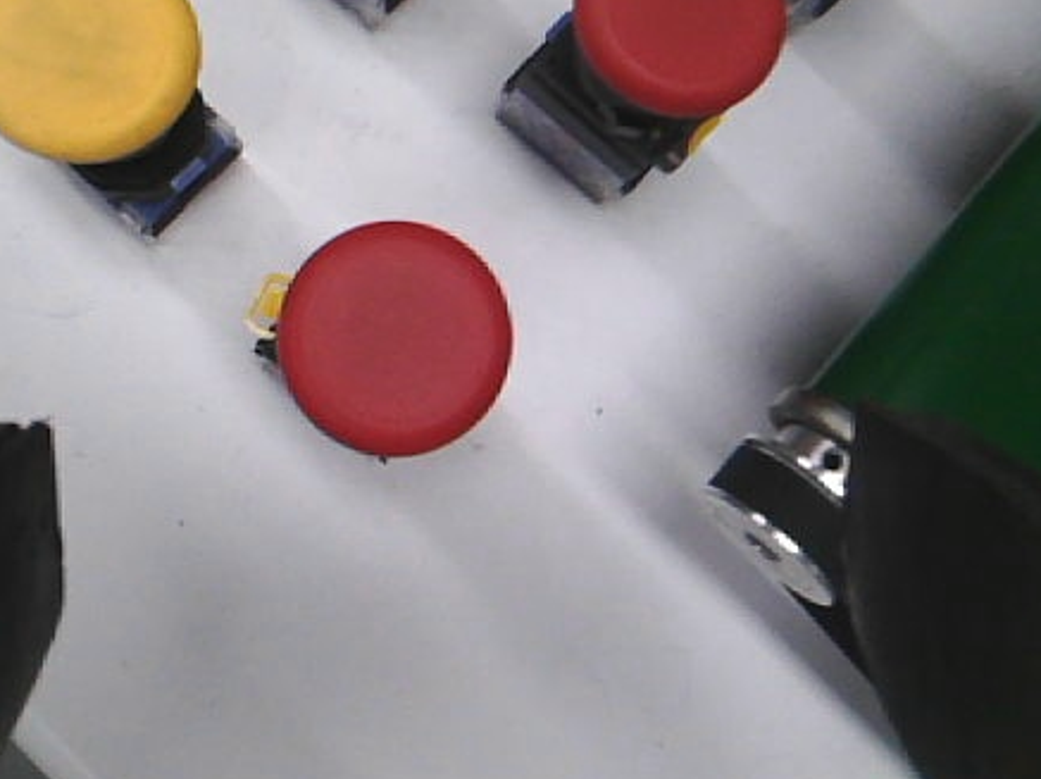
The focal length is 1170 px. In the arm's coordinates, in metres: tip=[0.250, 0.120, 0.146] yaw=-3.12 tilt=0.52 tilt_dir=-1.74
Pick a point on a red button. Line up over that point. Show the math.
Red button: pixel (394, 332)
Where the gripper would land: (356, 479)
Offset right in the picture ≈ 0.001 m
Offset up in the picture ≈ 0.028 m
Picture right, in the arm's axes = (cos(yaw), sin(yaw)) = (cos(-3.12), sin(-3.12)) = (-1.000, -0.022)
Picture up, in the arm's axes = (-sin(yaw), cos(yaw)) = (0.022, -1.000)
Move = offset right × picture right + offset up × picture up = 0.001 × (-1.000, -0.022) + 0.028 × (0.022, -1.000) = (0.000, -0.028) m
Goal = tip + move = (0.250, 0.120) + (0.000, -0.028) = (0.250, 0.092) m
Distance to move = √(0.000² + (-0.028)²) = 0.028 m
Already lined up (within 0.02 m)? 0.028 ≥ 0.02, so no
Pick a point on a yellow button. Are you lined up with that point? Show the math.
Yellow button: pixel (82, 39)
Where the gripper would land: (356, 479)
Offset right in the picture ≈ -0.052 m
Offset up in the picture ≈ 0.074 m
Picture right, in the arm's axes = (cos(yaw), sin(yaw)) = (cos(-3.12), sin(-3.12)) = (-1.000, -0.022)
Picture up, in the arm's axes = (-sin(yaw), cos(yaw)) = (0.022, -1.000)
Move = offset right × picture right + offset up × picture up = -0.052 × (-1.000, -0.022) + 0.074 × (0.022, -1.000) = (0.054, -0.073) m
Goal = tip + move = (0.250, 0.120) + (0.054, -0.073) = (0.304, 0.047) m
Distance to move = √(0.054² + (-0.073)²) = 0.091 m
Lined up (within 0.02 m)? 0.091 ≥ 0.02, so no
